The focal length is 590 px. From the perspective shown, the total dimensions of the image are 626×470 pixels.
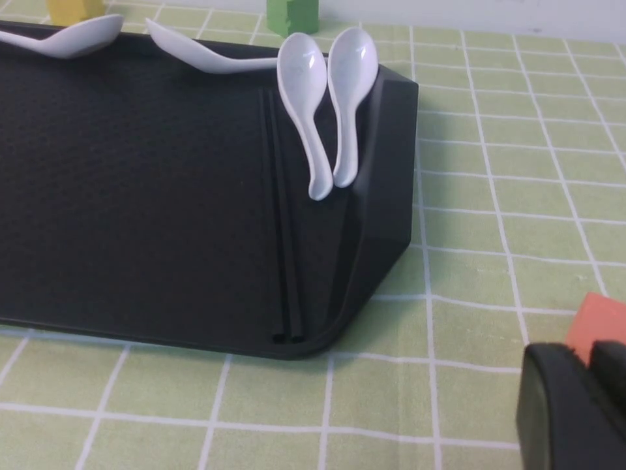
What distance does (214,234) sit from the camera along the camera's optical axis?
338mm

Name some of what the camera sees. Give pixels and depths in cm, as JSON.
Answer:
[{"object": "white spoons", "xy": [347, 98], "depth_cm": 42.0}]

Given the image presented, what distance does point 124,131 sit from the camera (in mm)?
413

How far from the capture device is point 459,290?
1.037 ft

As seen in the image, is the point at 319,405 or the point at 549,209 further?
the point at 549,209

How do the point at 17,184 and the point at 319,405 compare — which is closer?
the point at 319,405

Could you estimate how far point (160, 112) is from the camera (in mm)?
430

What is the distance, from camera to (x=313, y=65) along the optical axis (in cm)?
43.6

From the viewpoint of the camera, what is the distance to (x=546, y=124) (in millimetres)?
443

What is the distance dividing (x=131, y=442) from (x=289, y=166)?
201mm

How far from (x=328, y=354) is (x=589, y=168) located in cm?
24.2

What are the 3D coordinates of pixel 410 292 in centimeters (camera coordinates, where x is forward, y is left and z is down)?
(31.3, -5.2, 3.1)

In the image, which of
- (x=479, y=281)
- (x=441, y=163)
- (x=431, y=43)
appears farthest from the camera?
(x=431, y=43)

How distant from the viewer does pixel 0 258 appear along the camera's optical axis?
0.320 meters

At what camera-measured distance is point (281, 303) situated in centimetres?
30.2

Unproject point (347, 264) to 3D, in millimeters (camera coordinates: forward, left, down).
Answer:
(314, -18, 16)

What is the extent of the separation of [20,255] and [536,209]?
302mm

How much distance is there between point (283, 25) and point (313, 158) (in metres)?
0.207
